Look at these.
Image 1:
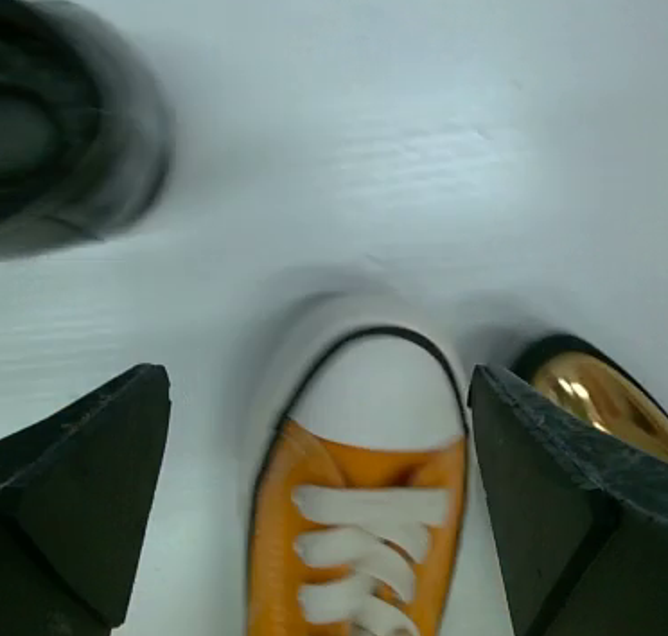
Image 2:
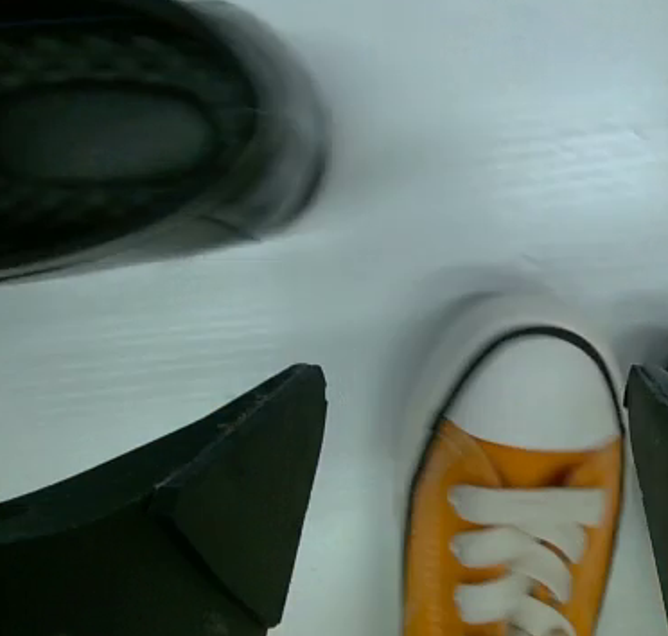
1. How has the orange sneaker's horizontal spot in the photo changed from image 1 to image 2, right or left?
right
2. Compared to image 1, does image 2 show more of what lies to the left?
yes
